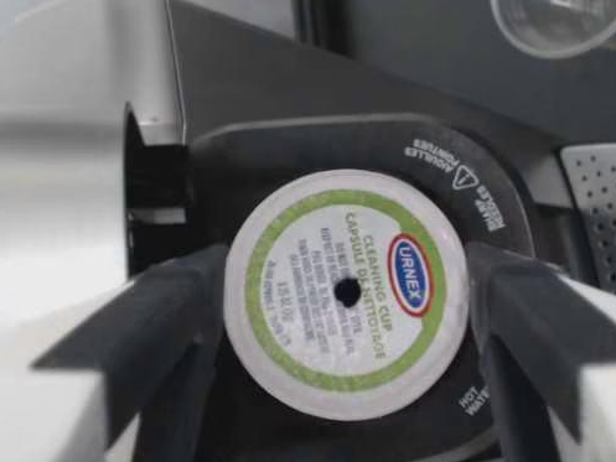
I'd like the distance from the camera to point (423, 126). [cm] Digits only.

20.0

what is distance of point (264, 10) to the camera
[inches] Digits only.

25.9

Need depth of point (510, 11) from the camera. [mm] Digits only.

408

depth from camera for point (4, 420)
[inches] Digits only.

2.5

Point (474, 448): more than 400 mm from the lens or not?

No.

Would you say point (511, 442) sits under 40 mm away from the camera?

No.

